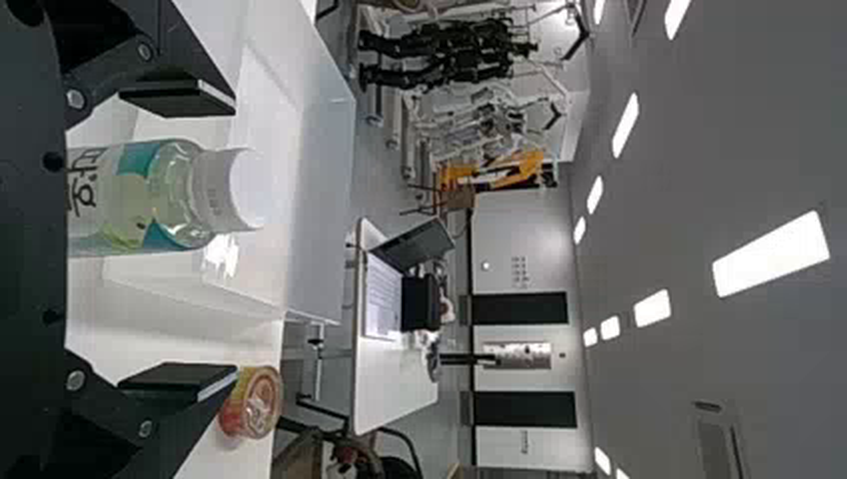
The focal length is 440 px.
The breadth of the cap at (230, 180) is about 0.036 m.
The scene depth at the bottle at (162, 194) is 0.192 m.
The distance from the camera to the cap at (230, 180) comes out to 0.193 m.
